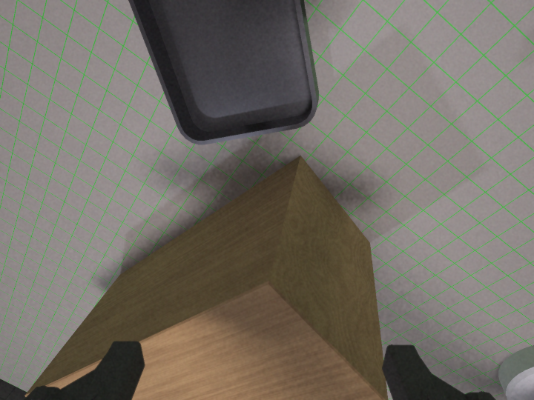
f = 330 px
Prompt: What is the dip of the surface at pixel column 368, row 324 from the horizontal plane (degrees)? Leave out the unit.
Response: 90

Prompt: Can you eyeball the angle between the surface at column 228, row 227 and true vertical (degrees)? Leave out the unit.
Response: 0

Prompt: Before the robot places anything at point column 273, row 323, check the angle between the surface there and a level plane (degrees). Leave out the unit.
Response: 0

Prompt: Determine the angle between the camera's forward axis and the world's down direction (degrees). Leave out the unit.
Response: 33

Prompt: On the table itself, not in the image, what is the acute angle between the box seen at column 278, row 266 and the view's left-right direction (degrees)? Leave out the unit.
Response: 40

